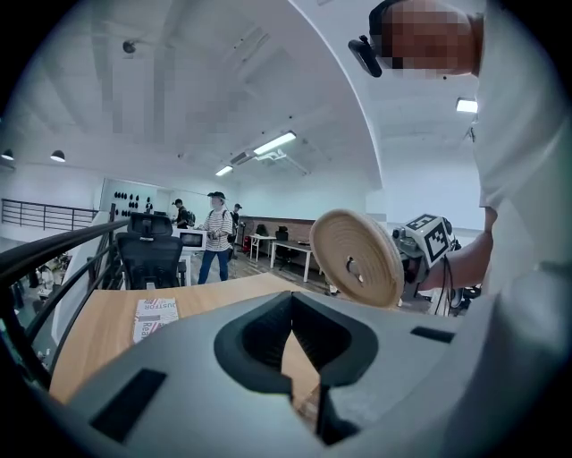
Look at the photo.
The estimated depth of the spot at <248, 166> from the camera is 15.4 feet.
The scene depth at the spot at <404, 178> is 7.3 feet.
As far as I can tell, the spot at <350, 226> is 0.6 feet from the camera.
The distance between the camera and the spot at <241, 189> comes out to 19.8 feet.
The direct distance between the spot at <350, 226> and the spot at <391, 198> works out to 10.2 feet.
